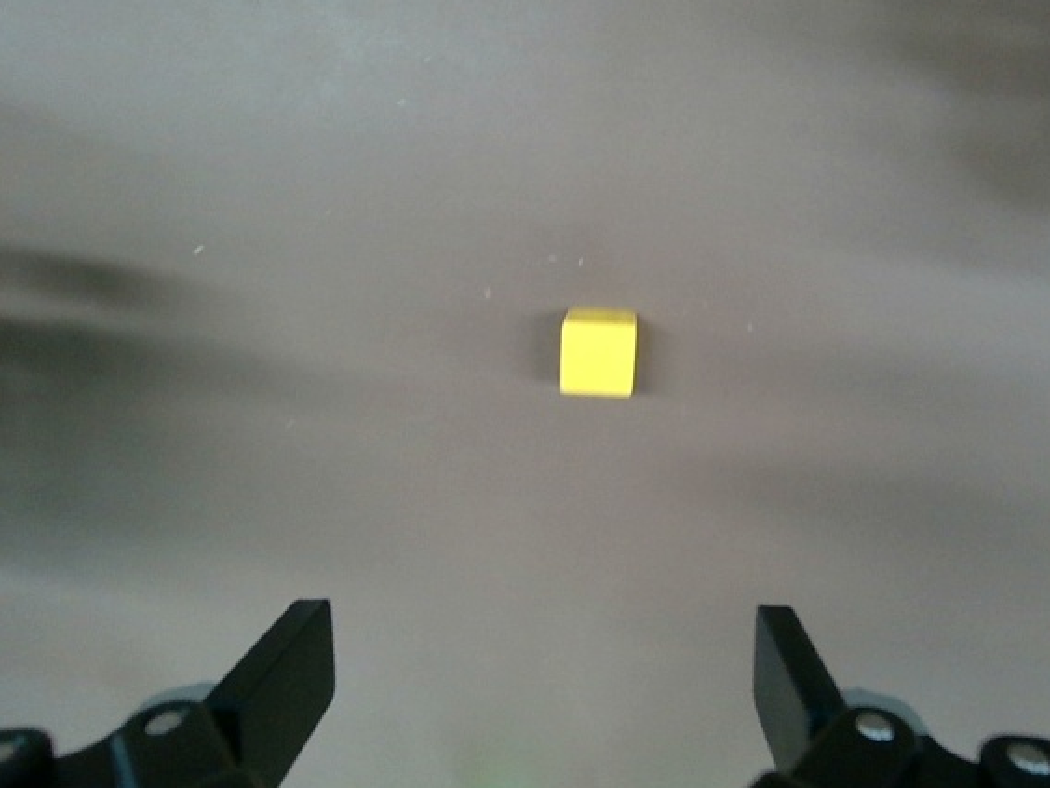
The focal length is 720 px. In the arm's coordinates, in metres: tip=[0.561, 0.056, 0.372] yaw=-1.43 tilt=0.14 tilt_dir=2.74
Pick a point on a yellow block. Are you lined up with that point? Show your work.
Yellow block: at (596, 334)
Going straight down, the gripper lands at: (611, 337)
Offset right in the picture ≈ -0.010 m
Offset up in the picture ≈ 0.002 m
Picture right, in the arm's axes = (cos(yaw), sin(yaw)) = (cos(-1.43), sin(-1.43)) = (0.140, -0.990)
Picture up, in the arm's axes = (-sin(yaw), cos(yaw)) = (0.990, 0.140)
Move = offset right × picture right + offset up × picture up = -0.010 × (0.140, -0.990) + 0.002 × (0.990, 0.140) = (0.001, 0.010) m
Target = tip + move = (0.561, 0.056) + (0.001, 0.010) = (0.562, 0.066) m
Distance to move = √(0.001² + 0.010²) = 0.010 m
Lined up (within 0.02 m)? 0.010 < 0.02, so yes
